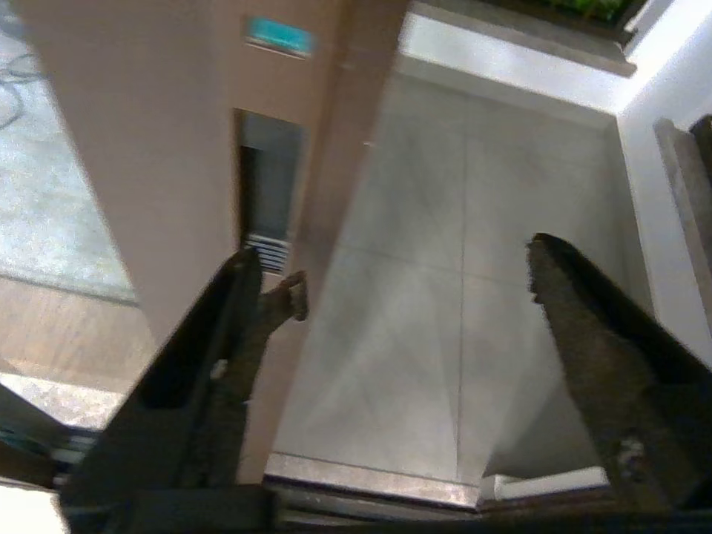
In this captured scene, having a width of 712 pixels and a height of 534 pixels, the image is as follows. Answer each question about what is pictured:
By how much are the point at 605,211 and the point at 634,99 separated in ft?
1.283

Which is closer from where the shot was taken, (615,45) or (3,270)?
(3,270)

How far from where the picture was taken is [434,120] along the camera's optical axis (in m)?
1.608

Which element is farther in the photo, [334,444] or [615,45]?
[615,45]

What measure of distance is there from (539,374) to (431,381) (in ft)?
1.037

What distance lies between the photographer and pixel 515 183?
1.558 metres

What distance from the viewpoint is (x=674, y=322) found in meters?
1.301

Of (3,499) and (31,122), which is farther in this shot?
(31,122)

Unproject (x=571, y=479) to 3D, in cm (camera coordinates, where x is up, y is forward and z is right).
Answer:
(-34.8, 77.0, 35.3)

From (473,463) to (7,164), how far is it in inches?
57.07

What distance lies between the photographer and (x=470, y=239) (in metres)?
1.440

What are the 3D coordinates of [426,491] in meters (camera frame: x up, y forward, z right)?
(-0.544, 1.147, 0.172)

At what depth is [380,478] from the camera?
1.138 metres

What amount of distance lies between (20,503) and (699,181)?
185.0 centimetres

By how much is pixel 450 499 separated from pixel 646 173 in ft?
3.792

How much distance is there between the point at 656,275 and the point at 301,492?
1.179 m

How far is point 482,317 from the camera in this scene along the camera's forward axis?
1345mm

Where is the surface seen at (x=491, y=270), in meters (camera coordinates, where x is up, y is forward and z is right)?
(-0.010, 1.410, 0.401)

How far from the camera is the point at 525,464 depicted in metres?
1.210

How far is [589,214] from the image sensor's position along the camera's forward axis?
5.102ft

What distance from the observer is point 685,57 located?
137.9 cm
